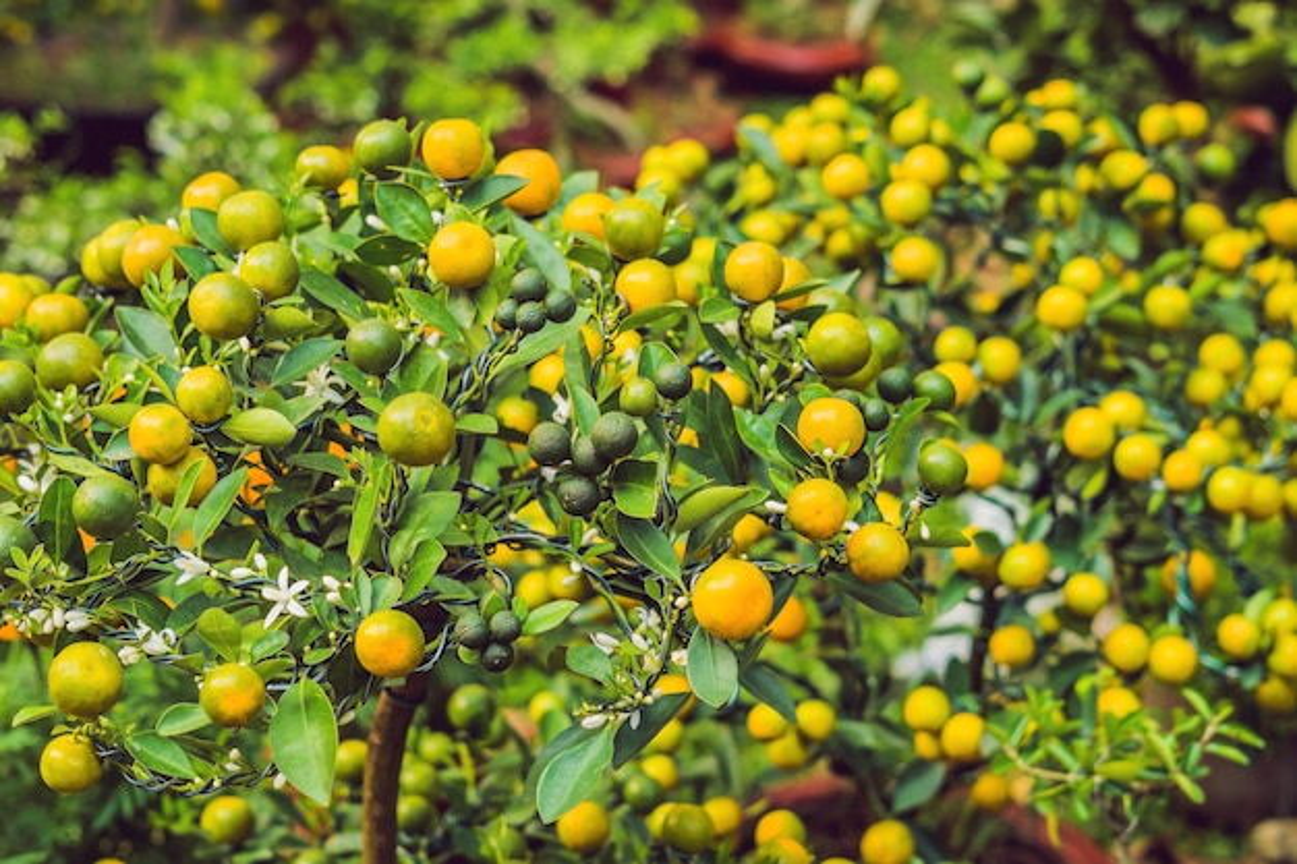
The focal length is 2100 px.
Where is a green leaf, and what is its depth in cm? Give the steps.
Pixel: (305, 740)
Edges: (299, 682), (315, 800)
Size in the image = √((315 − 299)² + (800 − 682)²) = 119 px
Actual size ≈ 5.4 cm
Distance from the camera = focal length × actual size / size in the image = 2100 × 5.4 / 119 = 95.3 cm
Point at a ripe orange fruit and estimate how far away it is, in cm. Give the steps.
Pixel: (417, 429)
Edges: (378, 427), (454, 432)
Size in the image = √((454 − 378)² + (432 − 427)²) = 76 px
Actual size ≈ 3.5 cm
Distance from the camera = focal length × actual size / size in the image = 2100 × 3.5 / 76 = 96.7 cm
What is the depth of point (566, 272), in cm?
108.8
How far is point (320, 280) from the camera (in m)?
1.064
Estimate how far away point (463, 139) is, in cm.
108.0
